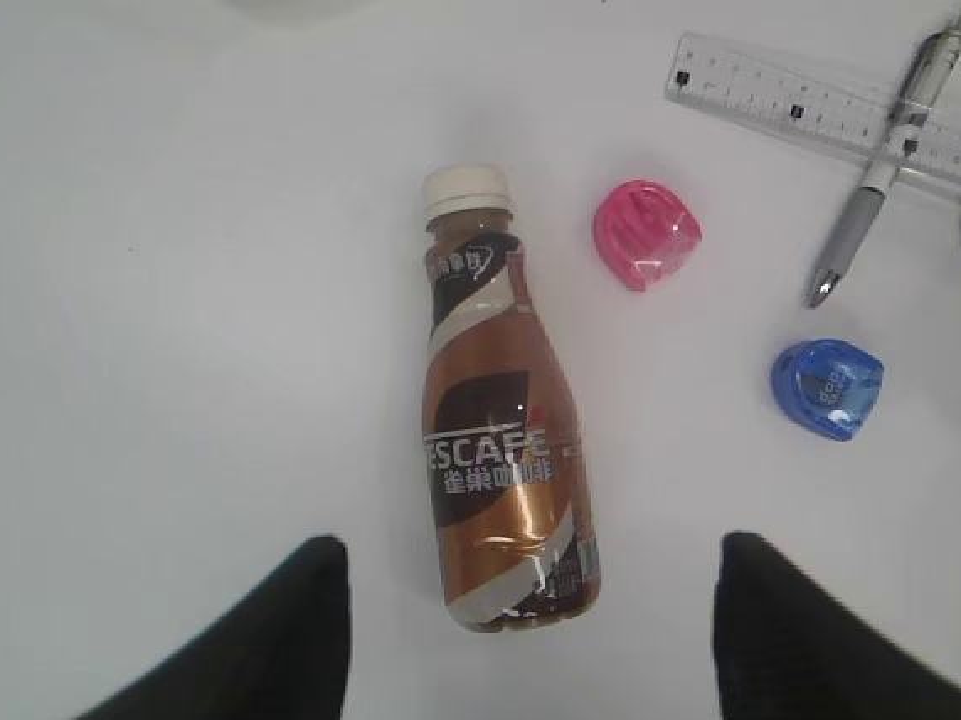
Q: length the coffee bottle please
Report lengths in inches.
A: 6.4 inches.
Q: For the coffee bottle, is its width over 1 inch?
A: Yes.
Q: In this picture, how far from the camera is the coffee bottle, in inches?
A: 10.9 inches.
